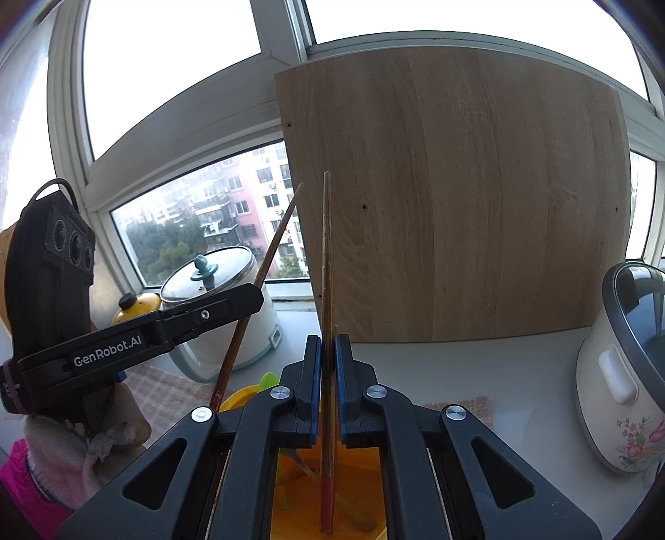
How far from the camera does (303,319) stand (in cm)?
46.5

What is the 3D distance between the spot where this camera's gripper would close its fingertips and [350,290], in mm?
229

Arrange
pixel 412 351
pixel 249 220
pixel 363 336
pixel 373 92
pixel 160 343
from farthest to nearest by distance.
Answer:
pixel 249 220 → pixel 363 336 → pixel 412 351 → pixel 373 92 → pixel 160 343

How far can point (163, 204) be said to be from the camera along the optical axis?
509 mm

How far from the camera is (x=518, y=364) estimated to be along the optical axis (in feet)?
0.889

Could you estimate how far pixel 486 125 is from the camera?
21.8 centimetres

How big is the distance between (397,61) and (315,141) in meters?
0.149

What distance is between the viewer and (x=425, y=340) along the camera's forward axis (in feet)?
1.168

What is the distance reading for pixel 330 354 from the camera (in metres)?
0.113

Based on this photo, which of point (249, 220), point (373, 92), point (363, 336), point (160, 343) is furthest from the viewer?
point (249, 220)

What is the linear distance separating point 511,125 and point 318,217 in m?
0.279

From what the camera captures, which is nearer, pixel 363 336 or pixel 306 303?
pixel 363 336

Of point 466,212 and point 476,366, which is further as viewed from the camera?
point 476,366

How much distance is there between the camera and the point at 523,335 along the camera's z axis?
30.8cm

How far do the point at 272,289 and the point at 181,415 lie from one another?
320 millimetres

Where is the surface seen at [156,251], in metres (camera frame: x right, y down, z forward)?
(-0.482, -0.070, 0.599)

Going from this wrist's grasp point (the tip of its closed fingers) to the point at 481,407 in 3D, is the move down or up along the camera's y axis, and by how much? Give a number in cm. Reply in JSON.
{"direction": "down", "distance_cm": 12.0}

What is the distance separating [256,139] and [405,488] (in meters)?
0.431

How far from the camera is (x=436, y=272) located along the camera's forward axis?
0.311 meters

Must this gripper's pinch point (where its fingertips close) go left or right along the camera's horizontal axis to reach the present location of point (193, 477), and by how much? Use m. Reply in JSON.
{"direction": "left", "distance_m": 0.034}

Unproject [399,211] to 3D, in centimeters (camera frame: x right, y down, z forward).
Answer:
(8.7, -7.9, 29.4)

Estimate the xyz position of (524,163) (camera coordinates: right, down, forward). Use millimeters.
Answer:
(240, -138, 220)

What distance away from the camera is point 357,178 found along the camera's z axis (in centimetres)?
29.1

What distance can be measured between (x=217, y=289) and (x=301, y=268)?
232mm

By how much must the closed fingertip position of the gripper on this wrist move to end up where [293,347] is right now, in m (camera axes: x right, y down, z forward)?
(-0.058, 0.080, 0.280)

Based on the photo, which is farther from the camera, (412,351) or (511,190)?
(412,351)

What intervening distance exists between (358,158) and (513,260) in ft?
0.788
